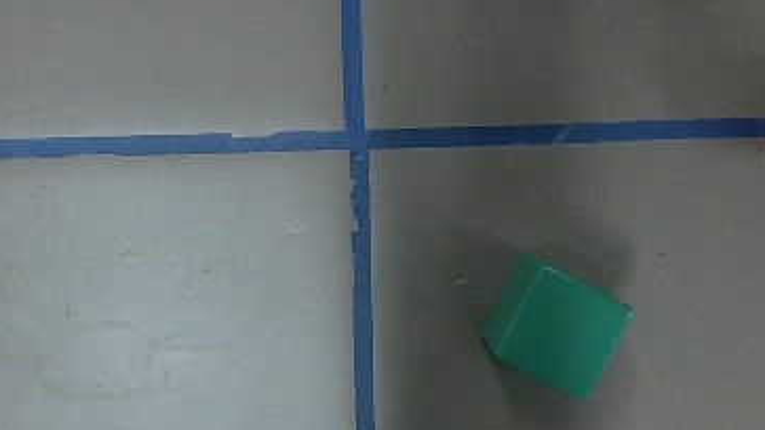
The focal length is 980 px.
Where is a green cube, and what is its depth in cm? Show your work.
Location: (555, 329)
Edges: (499, 300), (611, 355)
Span in pixels = sqrt((611 - 499)**2 + (355 - 300)**2) = 125 px
Physical span ~ 5.8 cm
Depth = focal length * physical span / span in pixels = 980 * 5.8 / 125 = 45.5 cm
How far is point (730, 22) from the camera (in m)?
0.484
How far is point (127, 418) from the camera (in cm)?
50.9
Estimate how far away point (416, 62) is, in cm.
48.5
